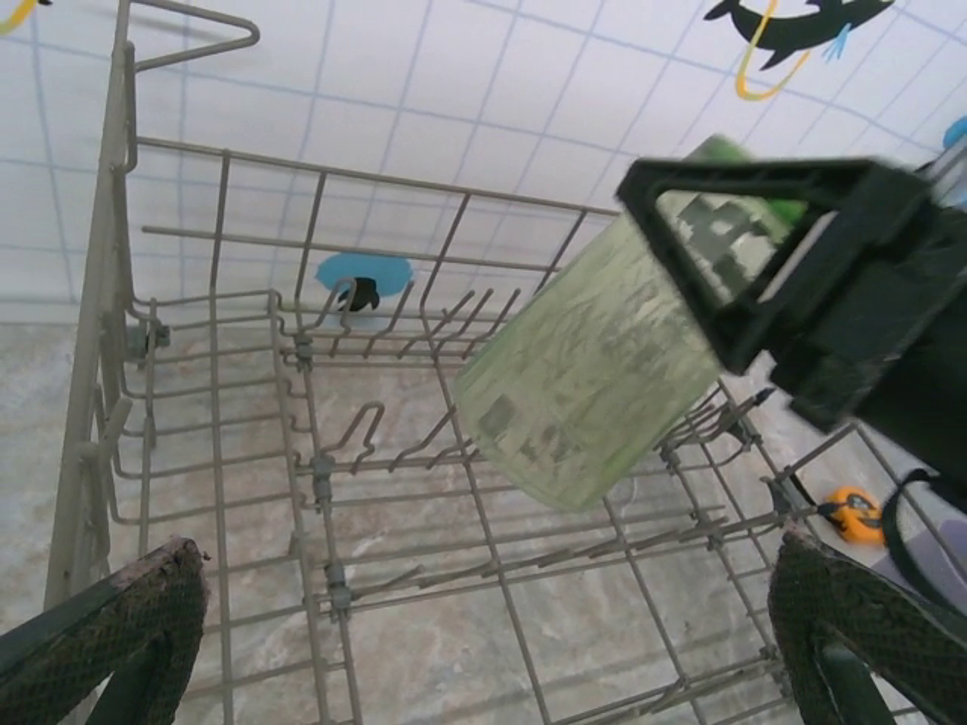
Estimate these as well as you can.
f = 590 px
### How far away does the green cup located at <591, 378> sit from the point where this was shot? Roughly is fine. Tell me briefly.
About 9 inches from the camera.

### Which way is the green cup located at <591, 378>, left or right of the gripper jaws? Tell me briefly.
Right, that's it.

